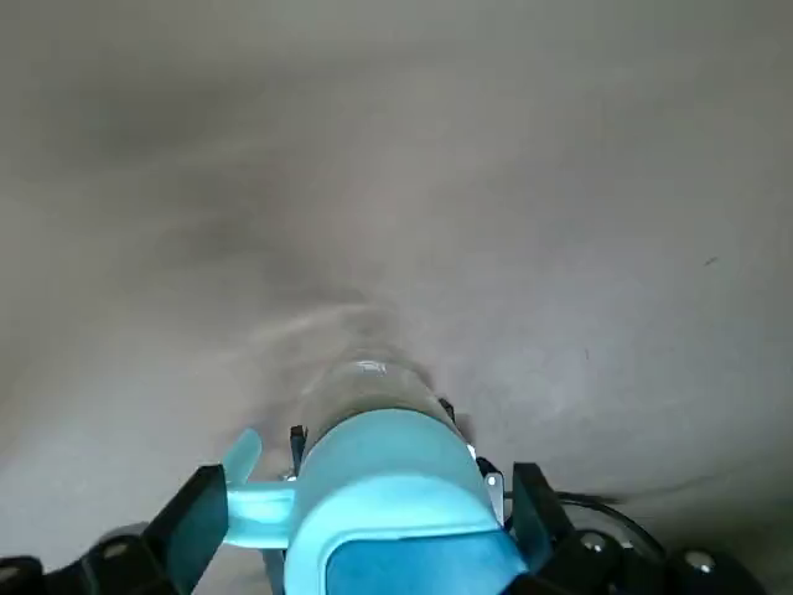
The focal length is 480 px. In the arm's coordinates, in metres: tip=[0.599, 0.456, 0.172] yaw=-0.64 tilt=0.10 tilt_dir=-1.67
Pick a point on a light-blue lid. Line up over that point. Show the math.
Light-blue lid: at (398, 495)
Going straight down, the gripper lands at: (371, 467)
Error right in the picture ≈ 0.008 m
Error up in the picture ≈ 0.008 m (measured parallel to the ground, though from here the point appears below the landing spot)
Picture right, in the arm's axes = (cos(yaw), sin(yaw)) = (cos(-0.64), sin(-0.64)) = (0.802, -0.597)
Picture up, in the arm's axes = (-sin(yaw), cos(yaw)) = (0.597, 0.802)
Move = error right · picture right + error up · picture up = 0.008 · (0.802, -0.597) + 0.008 · (0.597, 0.802) = (0.011, 0.002) m
Goal = tip + move = (0.599, 0.456) + (0.011, 0.002) = (0.610, 0.458) m
Distance to move = √(0.011² + 0.002²) = 0.011 m
Lined up to begin with (within 0.02 m)? 0.011 < 0.02, so yes
